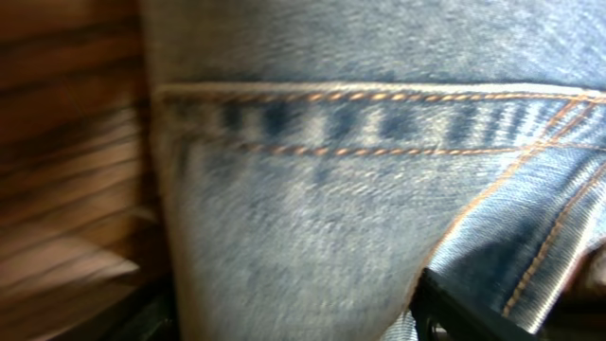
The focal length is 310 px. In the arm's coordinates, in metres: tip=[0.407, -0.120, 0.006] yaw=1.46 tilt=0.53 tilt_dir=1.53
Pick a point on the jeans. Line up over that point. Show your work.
Jeans: at (380, 132)
Spot straight below the gripper: (289, 265)
Gap right in the picture ≈ 0.037 m
Gap up in the picture ≈ 0.039 m
Picture right, in the arm's axes = (cos(yaw), sin(yaw)) = (cos(1.46), sin(1.46)) = (0.111, 0.994)
Picture up, in the arm's axes = (-sin(yaw), cos(yaw)) = (-0.994, 0.111)
Move = gap right × picture right + gap up × picture up = 0.037 × (0.111, 0.994) + 0.039 × (-0.994, 0.111) = (-0.035, 0.041) m
New position = tip + move = (0.407, -0.120) + (-0.035, 0.041) = (0.372, -0.079) m
Length of the move = √((-0.035)² + 0.041²) = 0.054 m
Lined up before moving (within 0.02 m)? 0.054 ≥ 0.02, so no
